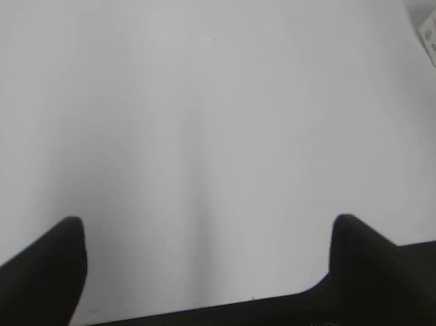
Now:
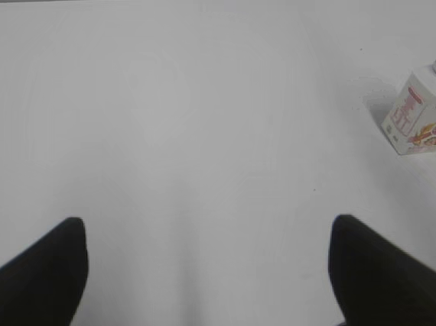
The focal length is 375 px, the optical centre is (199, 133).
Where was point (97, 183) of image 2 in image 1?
[88, 99]
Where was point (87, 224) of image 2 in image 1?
[80, 145]
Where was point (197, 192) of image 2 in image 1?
[201, 111]
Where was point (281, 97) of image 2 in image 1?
out of view
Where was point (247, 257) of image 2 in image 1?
[254, 184]
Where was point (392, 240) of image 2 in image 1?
[414, 166]
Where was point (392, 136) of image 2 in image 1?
[431, 43]
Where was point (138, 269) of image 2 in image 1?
[137, 196]
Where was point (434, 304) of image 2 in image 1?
on the gripper
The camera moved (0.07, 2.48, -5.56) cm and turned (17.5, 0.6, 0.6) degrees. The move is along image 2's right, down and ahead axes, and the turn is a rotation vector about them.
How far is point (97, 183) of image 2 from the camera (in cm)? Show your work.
Same point in image 1: (88, 99)
Lens distortion: small
Corrected for the turn = (88, 99) rotated by (-17.5, -0.6, -0.6) degrees = (82, 216)
Parallax in y = 216 - 183 = 33 px
Pixels from centre = 216 - 133 = 83 px
Depth = (focal length * move down - pixels from centre * move ahead) / parallax = (375 * 2.48 - 83 * (-5.56)) / 33 = (930 - (-461.48)) / 33 = 1391.48 / 33 = 42.2 cm
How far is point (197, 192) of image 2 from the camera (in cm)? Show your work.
Same point in image 1: (201, 111)
Lens distortion: small
Corrected for the turn = (201, 111) rotated by (-17.5, -0.6, -0.6) degrees = (197, 227)
Parallax in y = 227 - 192 = 35 px
Pixels from centre = 227 - 133 = 94 px
Depth = (focal length * move down - pixels from centre * move ahead) / parallax = (375 * 2.48 - 94 * (-5.56)) / 35 = (930 - (-522.64)) / 35 = 1452.64 / 35 = 41.5 cm
